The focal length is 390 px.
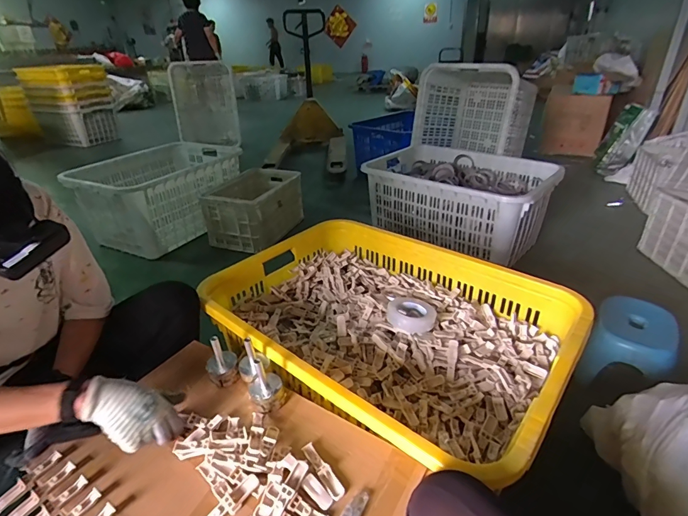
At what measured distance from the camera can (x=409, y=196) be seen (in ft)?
6.72

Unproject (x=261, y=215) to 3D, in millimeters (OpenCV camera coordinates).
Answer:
(-443, -229, 2100)

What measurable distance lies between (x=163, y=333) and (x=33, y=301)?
0.25 metres

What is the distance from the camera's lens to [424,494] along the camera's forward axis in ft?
1.66

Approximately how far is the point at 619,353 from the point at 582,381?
15.2 cm

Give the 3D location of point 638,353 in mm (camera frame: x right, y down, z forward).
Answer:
(932, 303, 1232)

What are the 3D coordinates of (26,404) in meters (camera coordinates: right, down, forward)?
(-0.497, 0.228, 0.608)

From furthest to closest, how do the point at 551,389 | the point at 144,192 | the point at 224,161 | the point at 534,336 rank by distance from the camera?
the point at 224,161 → the point at 144,192 → the point at 534,336 → the point at 551,389

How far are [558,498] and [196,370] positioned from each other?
1.02m

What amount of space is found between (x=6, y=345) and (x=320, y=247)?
0.85m

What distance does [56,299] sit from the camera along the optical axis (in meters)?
0.84

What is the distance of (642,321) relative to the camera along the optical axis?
52.43 inches

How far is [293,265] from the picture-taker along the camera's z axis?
1.23 metres

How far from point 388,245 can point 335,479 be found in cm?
78.7

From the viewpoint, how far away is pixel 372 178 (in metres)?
2.15

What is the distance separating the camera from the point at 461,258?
1.13 m

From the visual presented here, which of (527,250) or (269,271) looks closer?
(269,271)

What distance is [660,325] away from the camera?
4.432 feet

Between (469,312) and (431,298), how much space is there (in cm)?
11.1

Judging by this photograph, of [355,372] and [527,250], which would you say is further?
[527,250]

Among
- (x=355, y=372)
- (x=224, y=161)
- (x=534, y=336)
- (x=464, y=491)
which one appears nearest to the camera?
(x=464, y=491)

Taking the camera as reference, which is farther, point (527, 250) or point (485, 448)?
point (527, 250)

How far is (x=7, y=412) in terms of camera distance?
597 mm
